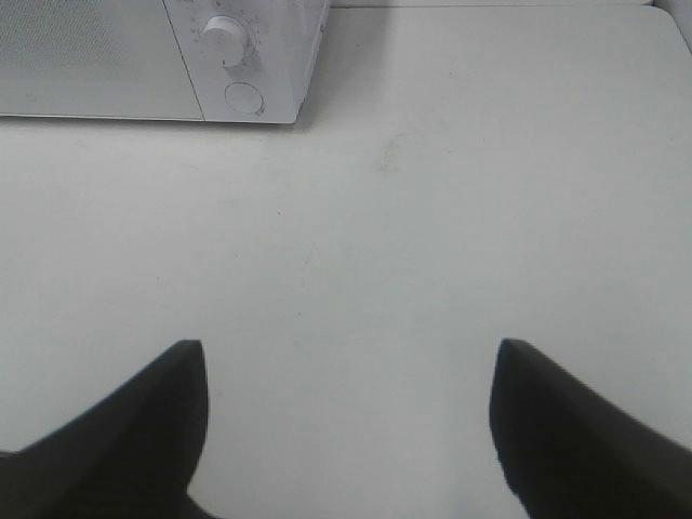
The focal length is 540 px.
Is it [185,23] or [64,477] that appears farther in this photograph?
[185,23]

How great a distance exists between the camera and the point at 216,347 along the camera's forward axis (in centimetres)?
38.3

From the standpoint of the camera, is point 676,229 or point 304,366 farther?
point 676,229

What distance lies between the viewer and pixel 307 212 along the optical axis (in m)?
0.457

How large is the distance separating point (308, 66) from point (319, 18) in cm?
8.0

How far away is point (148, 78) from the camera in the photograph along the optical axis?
497 millimetres

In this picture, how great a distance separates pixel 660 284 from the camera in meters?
0.387

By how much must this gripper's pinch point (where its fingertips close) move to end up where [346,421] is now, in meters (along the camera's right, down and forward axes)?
(0.000, 0.084, 0.219)

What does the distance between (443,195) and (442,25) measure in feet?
0.901

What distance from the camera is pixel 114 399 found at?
90mm

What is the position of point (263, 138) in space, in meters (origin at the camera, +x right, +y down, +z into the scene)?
(-0.081, -0.097, 0.527)

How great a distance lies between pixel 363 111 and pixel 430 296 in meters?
0.230

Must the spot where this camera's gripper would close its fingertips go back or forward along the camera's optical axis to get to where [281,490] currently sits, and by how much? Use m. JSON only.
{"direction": "forward", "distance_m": 0.197}

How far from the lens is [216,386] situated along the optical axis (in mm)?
364

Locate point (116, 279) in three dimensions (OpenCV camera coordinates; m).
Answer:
(-0.181, 0.033, 0.428)

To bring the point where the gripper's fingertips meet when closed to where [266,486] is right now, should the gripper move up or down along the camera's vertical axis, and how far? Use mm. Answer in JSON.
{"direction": "down", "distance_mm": 115}

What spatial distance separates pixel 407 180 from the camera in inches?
18.65

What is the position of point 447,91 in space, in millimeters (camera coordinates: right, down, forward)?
(103, -149, 552)

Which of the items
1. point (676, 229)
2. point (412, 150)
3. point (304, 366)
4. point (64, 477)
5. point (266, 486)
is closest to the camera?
point (64, 477)

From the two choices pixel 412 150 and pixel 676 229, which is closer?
pixel 676 229

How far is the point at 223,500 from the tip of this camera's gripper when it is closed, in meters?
0.243

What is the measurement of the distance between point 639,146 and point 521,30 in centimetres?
21.0

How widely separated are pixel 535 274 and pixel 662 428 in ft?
0.409

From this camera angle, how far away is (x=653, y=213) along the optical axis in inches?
16.91

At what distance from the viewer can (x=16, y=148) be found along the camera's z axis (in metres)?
0.547

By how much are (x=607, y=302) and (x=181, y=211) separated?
13.58 inches

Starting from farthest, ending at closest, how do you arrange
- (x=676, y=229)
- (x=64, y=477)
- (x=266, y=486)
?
1. (x=676, y=229)
2. (x=266, y=486)
3. (x=64, y=477)
